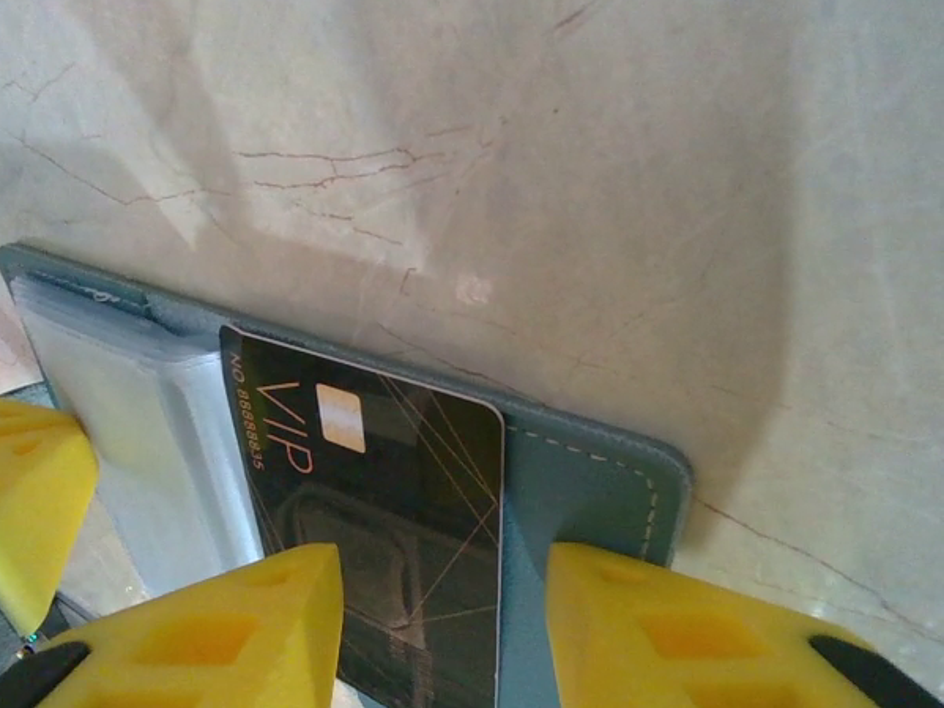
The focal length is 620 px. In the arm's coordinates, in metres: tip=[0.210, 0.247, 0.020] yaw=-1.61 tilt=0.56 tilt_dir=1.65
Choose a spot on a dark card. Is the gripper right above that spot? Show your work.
Dark card: pixel (374, 464)
Spot straight below the gripper: (457, 553)
Gap right in the image: about -0.015 m
Gap up in the image: about 0.012 m
Image right, in the arm's axes = (cos(yaw), sin(yaw)) = (cos(-1.61), sin(-1.61)) = (-0.039, -0.999)
Image up, in the arm's axes = (-sin(yaw), cos(yaw)) = (0.999, -0.039)
Move = gap right * image right + gap up * image up = -0.015 * (-0.039, -0.999) + 0.012 * (0.999, -0.039) = (0.013, 0.015) m
New position = tip + move = (0.210, 0.247) + (0.013, 0.015) = (0.223, 0.262) m
Distance to move = sqrt(0.013^2 + 0.015^2) = 0.01985 m
Lined up (within 0.02 m)? 0.01985 < 0.02, so yes
